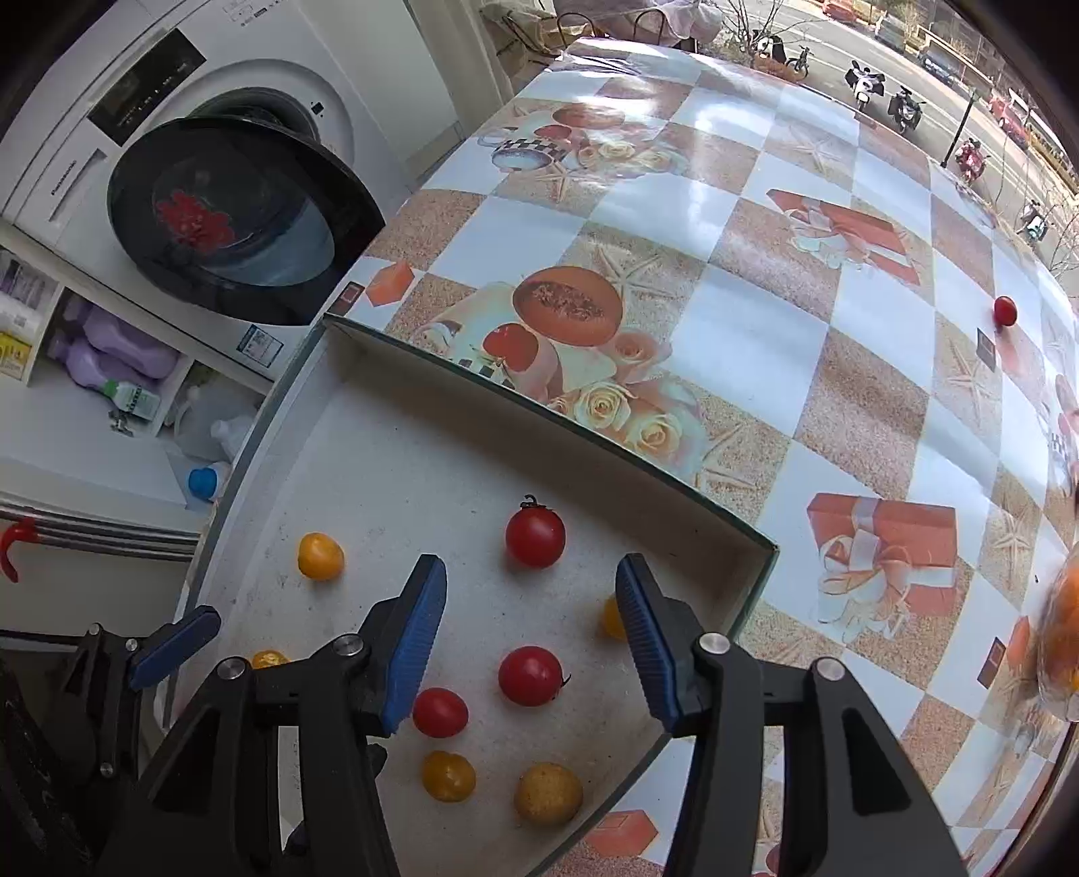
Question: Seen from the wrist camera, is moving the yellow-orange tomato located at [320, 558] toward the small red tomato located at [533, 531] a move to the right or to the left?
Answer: right

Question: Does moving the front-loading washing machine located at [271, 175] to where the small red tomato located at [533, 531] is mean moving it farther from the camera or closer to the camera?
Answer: closer

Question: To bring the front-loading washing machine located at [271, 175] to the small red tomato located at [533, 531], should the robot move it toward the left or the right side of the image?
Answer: right

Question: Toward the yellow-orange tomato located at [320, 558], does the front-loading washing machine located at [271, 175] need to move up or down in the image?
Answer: down

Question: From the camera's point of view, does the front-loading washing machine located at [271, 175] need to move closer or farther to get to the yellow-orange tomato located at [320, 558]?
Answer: closer

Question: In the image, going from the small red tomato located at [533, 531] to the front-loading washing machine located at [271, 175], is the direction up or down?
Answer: up

